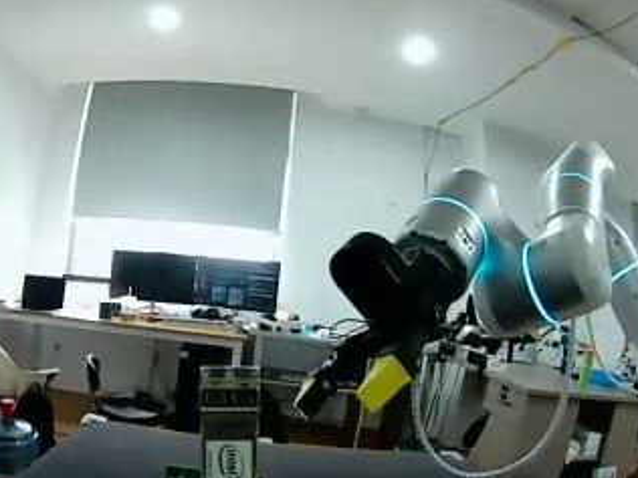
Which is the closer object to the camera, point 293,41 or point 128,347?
point 293,41

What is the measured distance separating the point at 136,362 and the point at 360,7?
2.78m

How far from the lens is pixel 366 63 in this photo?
2710 millimetres

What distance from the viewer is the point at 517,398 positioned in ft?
5.83

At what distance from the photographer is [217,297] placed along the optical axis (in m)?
2.84

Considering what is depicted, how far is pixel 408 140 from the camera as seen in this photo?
3.38 meters

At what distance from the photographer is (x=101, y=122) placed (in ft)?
9.90

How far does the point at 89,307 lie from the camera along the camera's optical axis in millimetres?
2560

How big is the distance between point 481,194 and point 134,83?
10.834 feet

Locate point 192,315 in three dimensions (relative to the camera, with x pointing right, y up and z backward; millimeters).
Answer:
(-856, -513, -2764)

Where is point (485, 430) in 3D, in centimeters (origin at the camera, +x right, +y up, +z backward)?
(89.9, -90.6, -190.7)

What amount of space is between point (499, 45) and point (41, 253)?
11.451 feet

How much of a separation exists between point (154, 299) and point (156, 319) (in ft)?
0.74

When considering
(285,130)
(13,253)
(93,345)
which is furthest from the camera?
(285,130)

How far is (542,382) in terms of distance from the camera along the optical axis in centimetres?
195.2

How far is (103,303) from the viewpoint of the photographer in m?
2.31

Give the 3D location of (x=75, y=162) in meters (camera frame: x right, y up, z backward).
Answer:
(-1.853, 0.704, -2.946)

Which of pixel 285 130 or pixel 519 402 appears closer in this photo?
pixel 519 402

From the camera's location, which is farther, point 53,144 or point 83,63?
point 53,144

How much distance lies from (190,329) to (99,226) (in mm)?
1271

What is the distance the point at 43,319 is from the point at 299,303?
175.7 centimetres

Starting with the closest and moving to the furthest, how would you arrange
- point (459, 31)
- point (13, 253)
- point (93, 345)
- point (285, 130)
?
point (459, 31)
point (13, 253)
point (93, 345)
point (285, 130)

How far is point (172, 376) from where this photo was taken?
2798 mm
